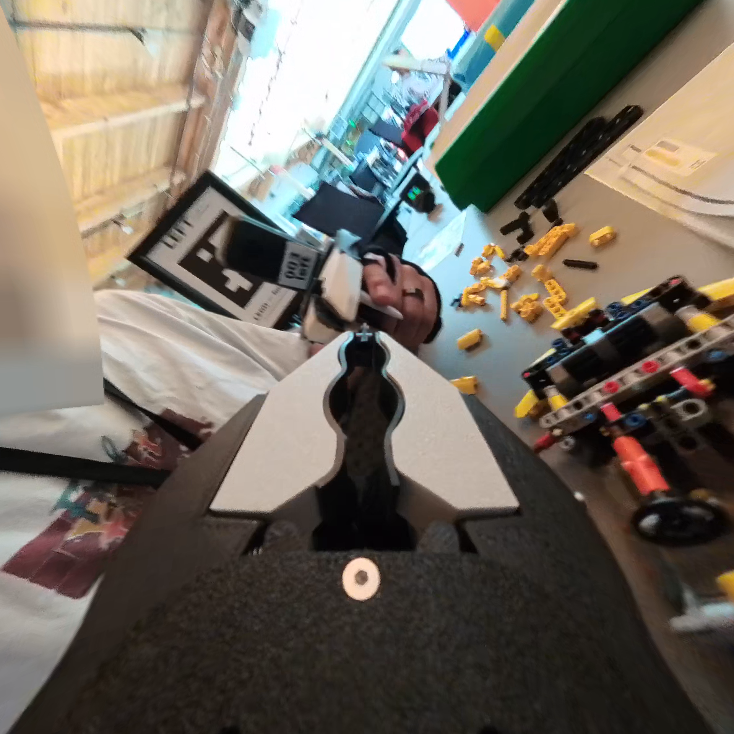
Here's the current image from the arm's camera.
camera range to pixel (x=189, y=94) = 3983 millimetres.
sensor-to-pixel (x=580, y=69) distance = 335 millimetres.
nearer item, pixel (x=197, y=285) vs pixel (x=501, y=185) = Pixel (x=501, y=185).
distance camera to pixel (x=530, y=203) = 351 millimetres.
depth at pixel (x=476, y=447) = 78 millimetres.
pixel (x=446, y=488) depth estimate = 68 millimetres.
